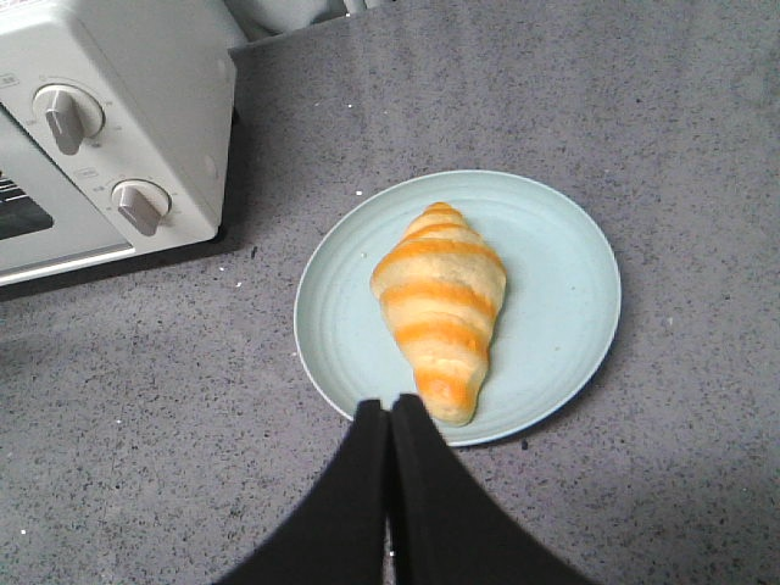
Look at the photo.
<question>Any idea how far the golden striped bread at pixel [440, 283] is from the pale blue plate at pixel [556, 328]? Answer in millimetres. A rough figure will do.</question>
<answer>That's roughly 78 millimetres.</answer>
<question>For a 120 millimetres opening, is the golden striped bread at pixel [440, 283] narrow enough? (yes/no)</question>
<answer>Yes.</answer>
